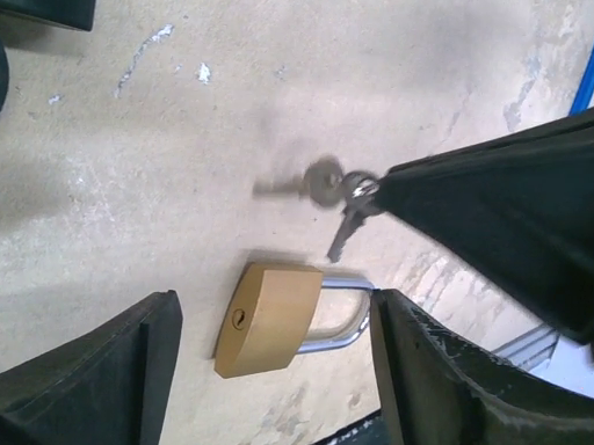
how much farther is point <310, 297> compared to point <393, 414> 5.0 inches
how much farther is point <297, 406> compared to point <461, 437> 9.4 inches
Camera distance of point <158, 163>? 7.2 inches
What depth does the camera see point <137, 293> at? 7.9 inches
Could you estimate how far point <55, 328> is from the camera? 7.1 inches
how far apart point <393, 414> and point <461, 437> 2.1 inches
